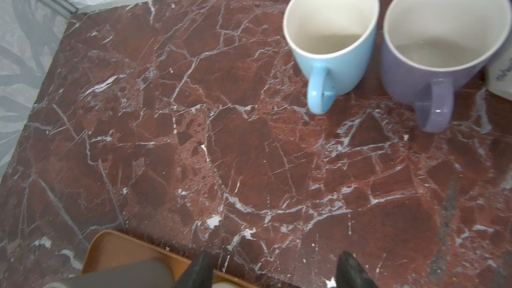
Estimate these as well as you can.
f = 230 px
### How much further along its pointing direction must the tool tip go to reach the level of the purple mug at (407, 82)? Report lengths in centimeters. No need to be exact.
14cm

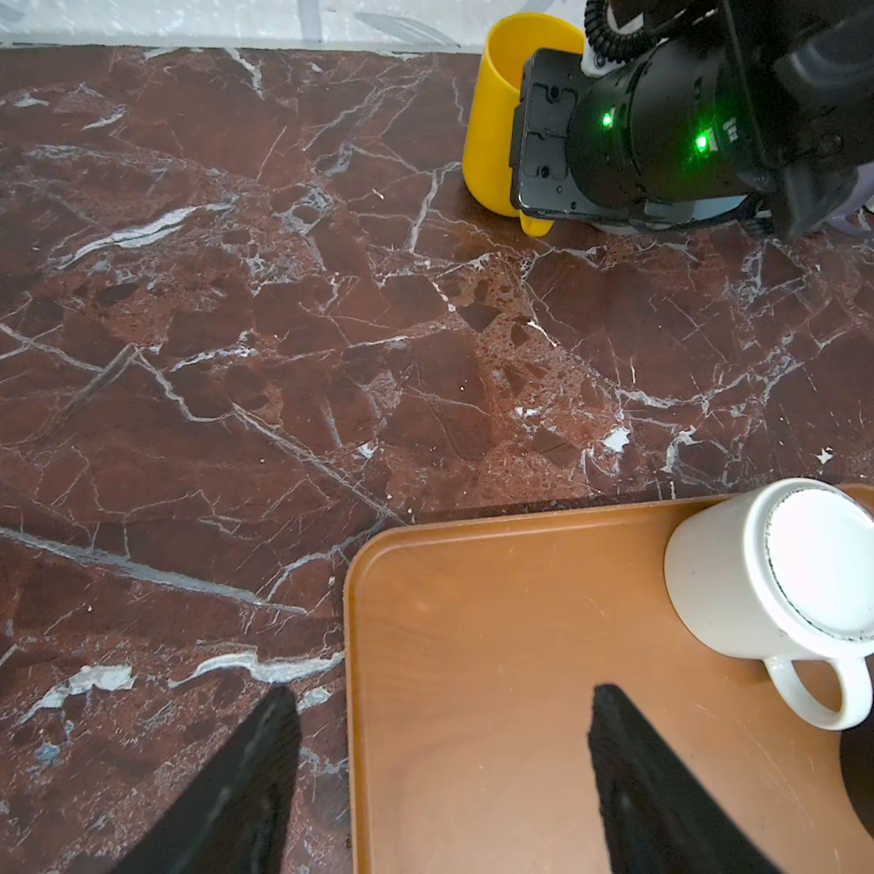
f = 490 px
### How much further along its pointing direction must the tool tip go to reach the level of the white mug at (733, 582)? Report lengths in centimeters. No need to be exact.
13cm

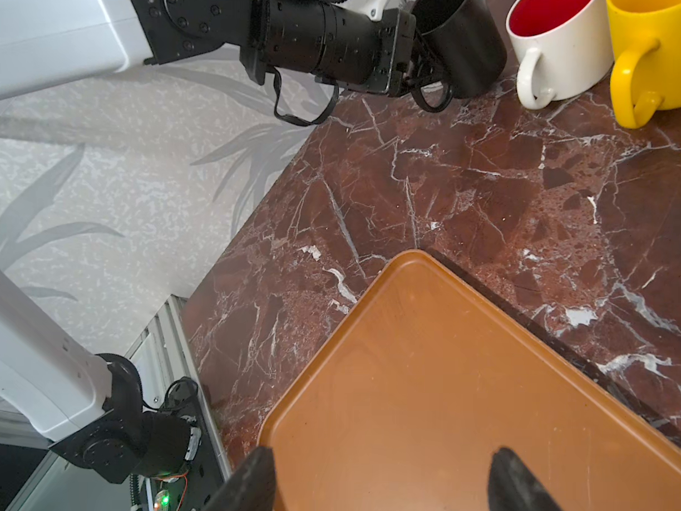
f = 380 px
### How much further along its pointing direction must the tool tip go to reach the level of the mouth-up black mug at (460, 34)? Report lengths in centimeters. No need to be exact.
38cm

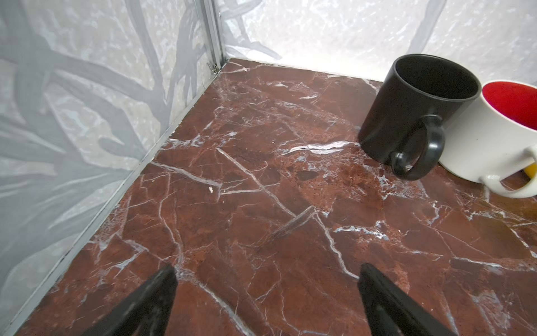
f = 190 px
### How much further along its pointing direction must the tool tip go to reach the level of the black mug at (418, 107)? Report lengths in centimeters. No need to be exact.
13cm

